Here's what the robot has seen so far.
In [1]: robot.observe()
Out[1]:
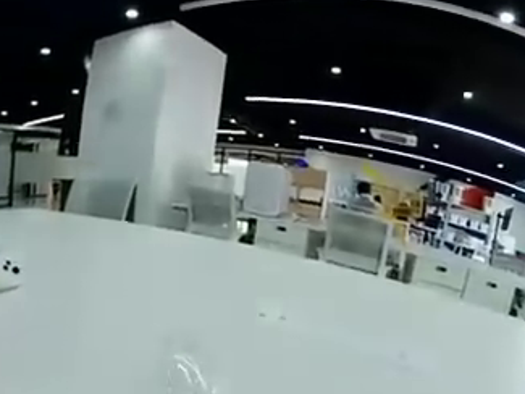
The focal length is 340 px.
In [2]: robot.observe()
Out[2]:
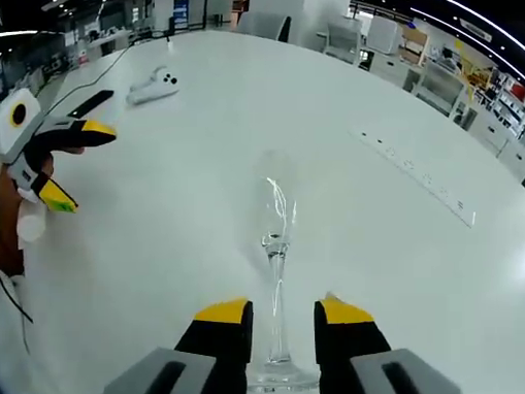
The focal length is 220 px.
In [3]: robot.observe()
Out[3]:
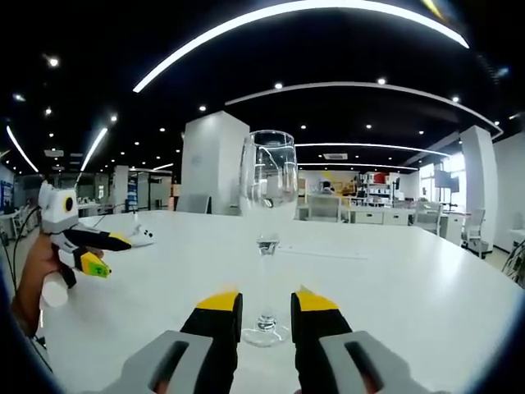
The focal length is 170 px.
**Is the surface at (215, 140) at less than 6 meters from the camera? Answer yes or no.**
yes

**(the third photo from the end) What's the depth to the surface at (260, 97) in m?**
4.91

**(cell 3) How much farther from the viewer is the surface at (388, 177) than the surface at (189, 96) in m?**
2.20

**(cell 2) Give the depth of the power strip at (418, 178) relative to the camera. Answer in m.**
0.32

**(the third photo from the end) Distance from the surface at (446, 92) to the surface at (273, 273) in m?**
4.12

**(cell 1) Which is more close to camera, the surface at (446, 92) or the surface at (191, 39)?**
surface at (191, 39)

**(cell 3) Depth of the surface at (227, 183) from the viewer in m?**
3.01

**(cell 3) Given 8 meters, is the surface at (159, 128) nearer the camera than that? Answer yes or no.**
yes

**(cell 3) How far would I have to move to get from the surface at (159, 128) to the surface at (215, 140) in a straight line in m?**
2.34

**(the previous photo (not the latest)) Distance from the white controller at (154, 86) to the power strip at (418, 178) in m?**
0.57

